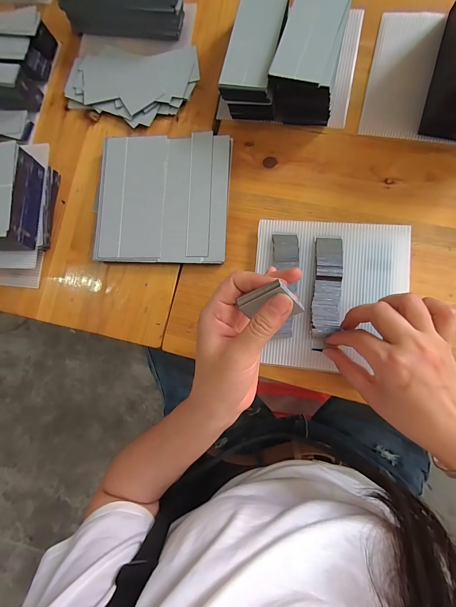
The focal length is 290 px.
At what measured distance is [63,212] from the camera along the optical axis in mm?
376

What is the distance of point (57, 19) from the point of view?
42.1cm

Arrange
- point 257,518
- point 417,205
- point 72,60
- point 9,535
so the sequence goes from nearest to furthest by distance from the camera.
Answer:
point 257,518
point 417,205
point 72,60
point 9,535

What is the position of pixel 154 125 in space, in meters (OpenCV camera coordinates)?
(-0.095, -0.229, 0.372)

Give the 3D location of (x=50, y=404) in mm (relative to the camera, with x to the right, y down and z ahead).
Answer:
(-713, 407, 1160)

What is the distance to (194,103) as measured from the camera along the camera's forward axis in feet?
1.204

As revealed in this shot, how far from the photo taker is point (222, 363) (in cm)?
21.2

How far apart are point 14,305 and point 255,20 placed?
43.5 cm

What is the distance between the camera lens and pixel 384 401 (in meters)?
0.244

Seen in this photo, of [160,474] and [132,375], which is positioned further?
[132,375]

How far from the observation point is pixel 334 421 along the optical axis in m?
0.560

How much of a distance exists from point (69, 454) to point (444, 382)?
1.362 metres

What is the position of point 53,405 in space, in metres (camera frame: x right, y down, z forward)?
(-0.699, 0.409, 1.158)

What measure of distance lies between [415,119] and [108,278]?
0.406 meters

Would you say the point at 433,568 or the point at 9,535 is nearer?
the point at 433,568

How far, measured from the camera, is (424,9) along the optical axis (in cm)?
34.3

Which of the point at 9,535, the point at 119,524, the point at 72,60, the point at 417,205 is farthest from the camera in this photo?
the point at 9,535

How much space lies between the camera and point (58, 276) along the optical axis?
14.36 inches

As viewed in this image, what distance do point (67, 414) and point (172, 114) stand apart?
1199mm

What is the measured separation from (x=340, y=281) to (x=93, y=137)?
0.366m

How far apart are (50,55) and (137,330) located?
1.308 ft

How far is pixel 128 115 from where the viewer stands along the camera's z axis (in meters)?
0.369

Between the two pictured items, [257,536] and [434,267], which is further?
[434,267]
